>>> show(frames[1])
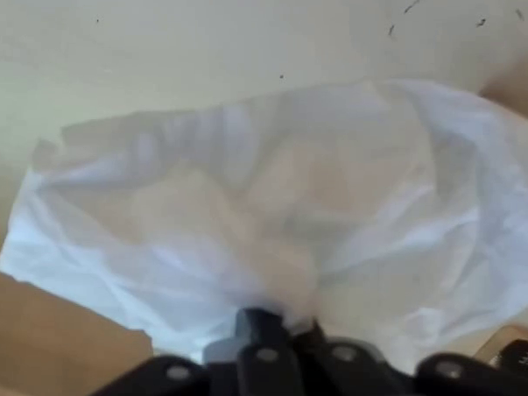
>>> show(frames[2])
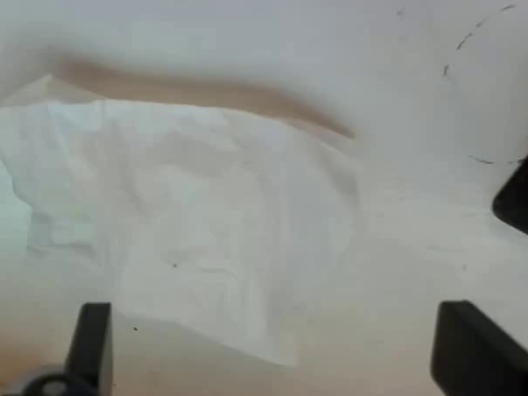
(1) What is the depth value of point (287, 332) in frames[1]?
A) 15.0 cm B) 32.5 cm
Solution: A) 15.0 cm
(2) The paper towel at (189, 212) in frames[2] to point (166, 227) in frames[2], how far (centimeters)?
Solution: 1.4 cm.
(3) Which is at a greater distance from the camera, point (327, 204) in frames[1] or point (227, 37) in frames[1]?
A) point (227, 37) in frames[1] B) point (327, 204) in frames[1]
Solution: A) point (227, 37) in frames[1]
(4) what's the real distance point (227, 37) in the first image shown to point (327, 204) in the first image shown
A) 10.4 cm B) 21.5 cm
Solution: B) 21.5 cm
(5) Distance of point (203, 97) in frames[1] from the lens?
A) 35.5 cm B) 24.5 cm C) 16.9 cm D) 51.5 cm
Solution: A) 35.5 cm
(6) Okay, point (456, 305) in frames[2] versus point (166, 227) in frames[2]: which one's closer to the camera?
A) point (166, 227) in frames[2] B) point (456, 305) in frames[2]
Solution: B) point (456, 305) in frames[2]
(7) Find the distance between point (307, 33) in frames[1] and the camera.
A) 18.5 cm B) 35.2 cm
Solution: B) 35.2 cm
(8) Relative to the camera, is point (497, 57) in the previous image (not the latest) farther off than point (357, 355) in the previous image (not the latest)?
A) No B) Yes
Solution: B) Yes
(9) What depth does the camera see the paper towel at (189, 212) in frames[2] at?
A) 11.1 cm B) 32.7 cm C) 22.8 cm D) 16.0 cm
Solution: B) 32.7 cm
